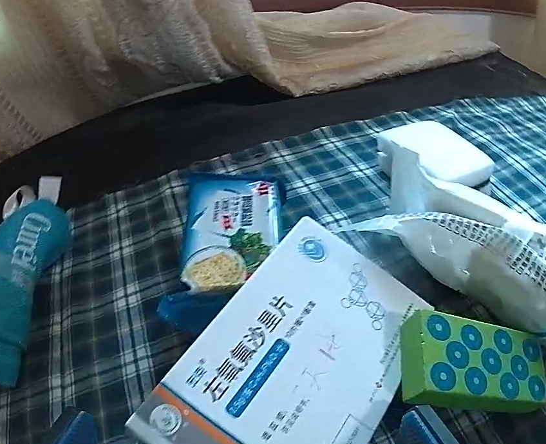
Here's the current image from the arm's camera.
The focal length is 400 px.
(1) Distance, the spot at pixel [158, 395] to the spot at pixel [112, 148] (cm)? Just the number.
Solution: 25.5
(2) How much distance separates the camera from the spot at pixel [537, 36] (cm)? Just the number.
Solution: 48.7
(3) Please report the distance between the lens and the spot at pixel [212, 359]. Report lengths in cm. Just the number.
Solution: 11.3
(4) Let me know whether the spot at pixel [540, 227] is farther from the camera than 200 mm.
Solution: nope
